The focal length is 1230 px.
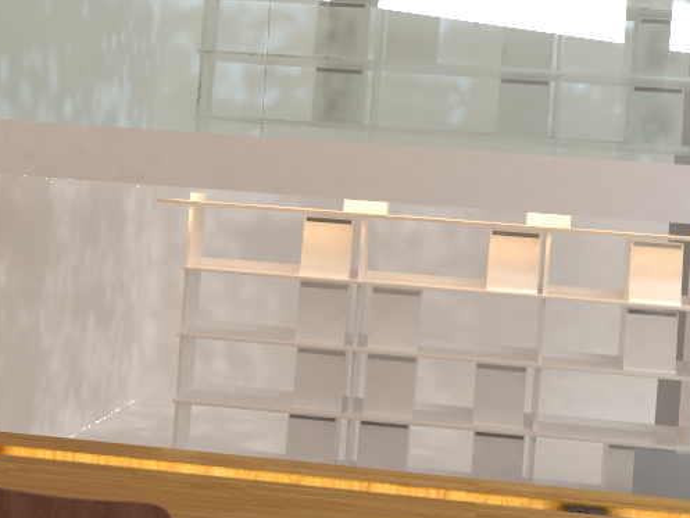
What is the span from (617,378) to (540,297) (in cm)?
438

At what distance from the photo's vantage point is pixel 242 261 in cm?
643

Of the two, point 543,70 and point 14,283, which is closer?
point 543,70

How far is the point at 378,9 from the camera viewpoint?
192 inches

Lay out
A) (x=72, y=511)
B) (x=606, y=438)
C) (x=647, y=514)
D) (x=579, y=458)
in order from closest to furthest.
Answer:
(x=72, y=511) → (x=647, y=514) → (x=606, y=438) → (x=579, y=458)

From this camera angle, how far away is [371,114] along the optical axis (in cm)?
491

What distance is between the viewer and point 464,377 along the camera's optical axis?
10.2m

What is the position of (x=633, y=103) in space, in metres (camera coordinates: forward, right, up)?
(4.80, 1.13, 0.61)

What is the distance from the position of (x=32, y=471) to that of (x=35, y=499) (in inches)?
21.9

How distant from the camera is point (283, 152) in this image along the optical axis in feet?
15.9

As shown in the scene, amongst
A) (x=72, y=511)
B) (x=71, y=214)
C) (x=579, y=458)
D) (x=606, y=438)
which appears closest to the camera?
(x=72, y=511)

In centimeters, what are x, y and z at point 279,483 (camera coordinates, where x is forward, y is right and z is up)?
(274, -14, -50)

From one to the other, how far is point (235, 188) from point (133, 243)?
5216mm

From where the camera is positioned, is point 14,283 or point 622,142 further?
point 14,283

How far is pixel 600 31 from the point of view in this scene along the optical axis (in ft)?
15.7

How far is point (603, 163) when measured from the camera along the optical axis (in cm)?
471

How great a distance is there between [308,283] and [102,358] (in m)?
3.44

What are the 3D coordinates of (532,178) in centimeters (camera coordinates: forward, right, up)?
(474, 72, 31)

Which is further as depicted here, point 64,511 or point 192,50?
point 192,50

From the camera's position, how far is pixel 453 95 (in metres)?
4.87

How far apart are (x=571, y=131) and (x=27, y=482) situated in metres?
2.89

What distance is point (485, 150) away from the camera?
4864 mm

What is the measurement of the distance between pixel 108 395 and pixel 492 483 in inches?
278
